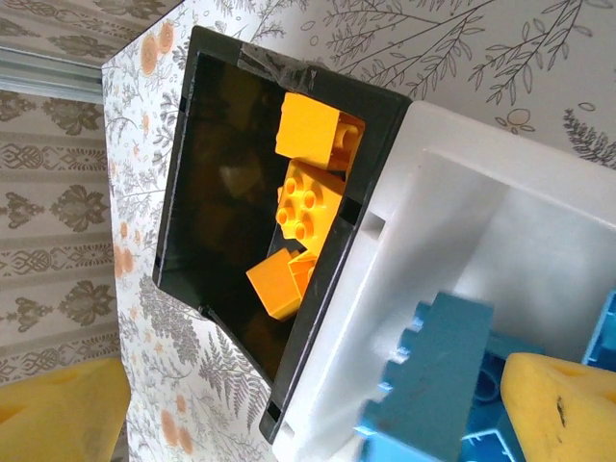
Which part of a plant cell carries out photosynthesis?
The chloroplast

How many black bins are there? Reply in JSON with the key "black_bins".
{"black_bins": 1}

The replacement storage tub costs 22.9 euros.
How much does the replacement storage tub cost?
22.9 euros

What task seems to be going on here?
Sorting toy blocks by colour

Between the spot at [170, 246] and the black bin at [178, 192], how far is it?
0.035m

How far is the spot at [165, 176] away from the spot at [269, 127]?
0.204m

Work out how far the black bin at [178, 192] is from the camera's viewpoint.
0.202m

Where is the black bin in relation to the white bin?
The black bin is right next to the white bin.

